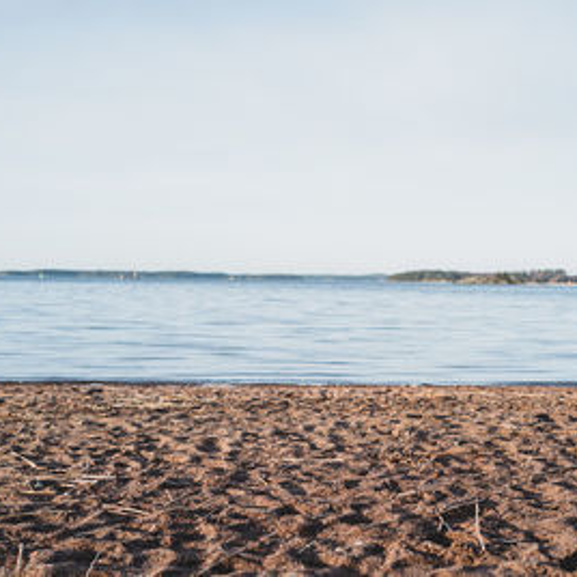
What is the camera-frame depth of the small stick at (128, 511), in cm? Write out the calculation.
Edge pixels: (103, 507), (152, 514)
True size parallel to the image plane ≈ 37.2 cm
Size in pixels = √((152 − 103)² + (514 − 507)²) = 49 px
Focal length ≈ 780 px
Depth = focal length × true size ÷ size in pixels = 780 × 37.2 ÷ 49 = 592.2 cm
